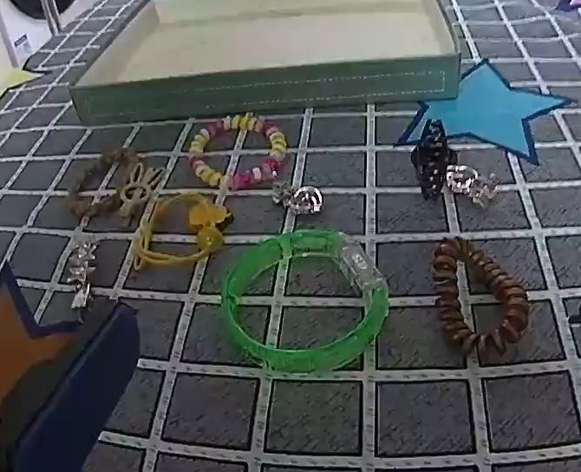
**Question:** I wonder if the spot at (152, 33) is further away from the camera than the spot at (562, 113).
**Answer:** yes

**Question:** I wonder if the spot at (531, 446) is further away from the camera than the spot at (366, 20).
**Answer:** no

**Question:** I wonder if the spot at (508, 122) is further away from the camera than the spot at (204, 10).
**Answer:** no

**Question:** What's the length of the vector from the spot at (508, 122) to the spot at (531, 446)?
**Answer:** 21.9 cm

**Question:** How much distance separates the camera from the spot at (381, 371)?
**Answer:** 21.4 cm

